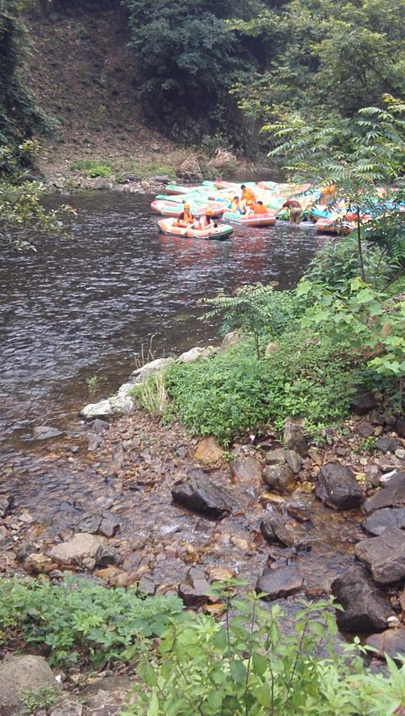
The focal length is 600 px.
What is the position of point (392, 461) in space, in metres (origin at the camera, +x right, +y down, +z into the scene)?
(1.71, 0.93, 5.32)

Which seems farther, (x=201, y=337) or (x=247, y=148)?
(x=247, y=148)

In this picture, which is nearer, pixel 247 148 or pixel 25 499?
pixel 25 499

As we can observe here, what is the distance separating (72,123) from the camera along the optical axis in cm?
3037

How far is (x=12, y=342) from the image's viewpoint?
361 inches

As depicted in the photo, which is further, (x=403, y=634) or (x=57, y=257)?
(x=57, y=257)

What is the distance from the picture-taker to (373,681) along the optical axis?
1886 millimetres

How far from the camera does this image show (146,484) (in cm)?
575

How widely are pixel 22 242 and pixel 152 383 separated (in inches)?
100

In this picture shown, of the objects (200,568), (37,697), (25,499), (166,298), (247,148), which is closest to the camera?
(37,697)

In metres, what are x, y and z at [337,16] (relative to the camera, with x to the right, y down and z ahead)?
(2.42, -6.12, 10.55)

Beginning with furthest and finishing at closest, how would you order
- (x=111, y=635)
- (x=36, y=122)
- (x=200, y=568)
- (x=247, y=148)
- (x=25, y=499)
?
(x=247, y=148)
(x=36, y=122)
(x=25, y=499)
(x=200, y=568)
(x=111, y=635)

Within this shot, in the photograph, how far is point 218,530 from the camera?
196 inches

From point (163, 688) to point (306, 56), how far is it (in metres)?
11.4

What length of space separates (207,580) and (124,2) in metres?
35.5

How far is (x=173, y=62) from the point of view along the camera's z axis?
103 feet

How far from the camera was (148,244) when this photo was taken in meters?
15.6

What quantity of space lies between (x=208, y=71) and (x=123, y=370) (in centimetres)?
2723

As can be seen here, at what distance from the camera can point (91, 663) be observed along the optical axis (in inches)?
136

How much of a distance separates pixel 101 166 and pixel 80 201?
6.25m

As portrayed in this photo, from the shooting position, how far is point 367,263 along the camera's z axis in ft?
22.9

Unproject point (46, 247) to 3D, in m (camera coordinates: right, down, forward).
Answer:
(-3.82, -2.72, 14.84)

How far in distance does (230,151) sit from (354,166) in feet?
91.9
